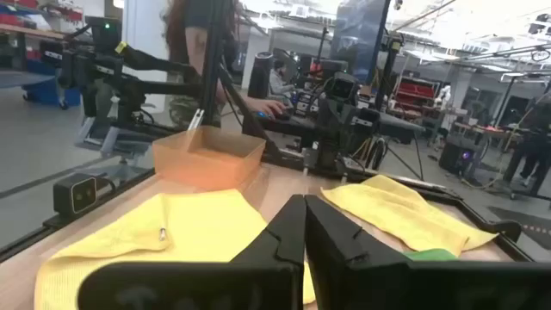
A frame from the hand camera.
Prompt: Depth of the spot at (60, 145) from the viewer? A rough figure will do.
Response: 2.7 meters

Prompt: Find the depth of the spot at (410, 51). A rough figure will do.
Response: 4.4 meters

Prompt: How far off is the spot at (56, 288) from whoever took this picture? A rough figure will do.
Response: 0.3 meters

